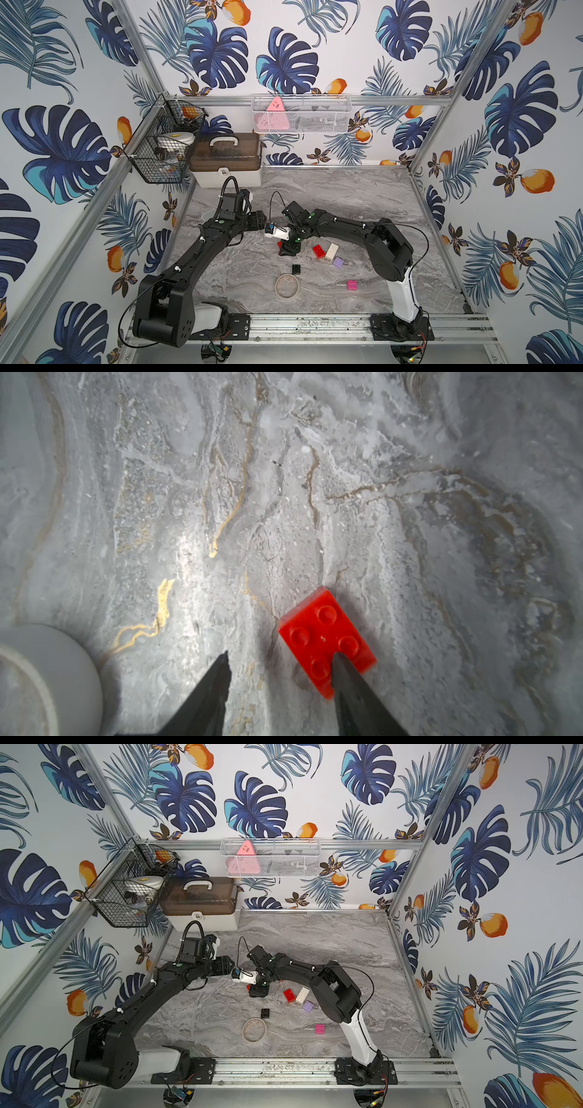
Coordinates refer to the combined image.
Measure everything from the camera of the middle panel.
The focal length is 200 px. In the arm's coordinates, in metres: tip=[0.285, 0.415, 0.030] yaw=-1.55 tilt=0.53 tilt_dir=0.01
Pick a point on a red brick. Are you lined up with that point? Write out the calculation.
Red brick: at (325, 639)
Where the gripper would land: (284, 647)
Offset right in the image ≈ 0.020 m
Offset up in the image ≈ 0.010 m
Image right, in the arm's axes = (cos(yaw), sin(yaw)) = (cos(-1.55), sin(-1.55)) = (0.021, -1.000)
Image up, in the arm's axes = (-sin(yaw), cos(yaw)) = (1.000, 0.021)
Move = offset right × image right + offset up × image up = 0.020 × (0.021, -1.000) + 0.010 × (1.000, 0.021) = (0.010, -0.020) m
Target = tip + move = (0.285, 0.415) + (0.010, -0.020) = (0.295, 0.395) m
Distance to move = √(0.010² + (-0.020)²) = 0.022 m
Lined up (within 0.02 m)? 0.022 ≥ 0.02, so no
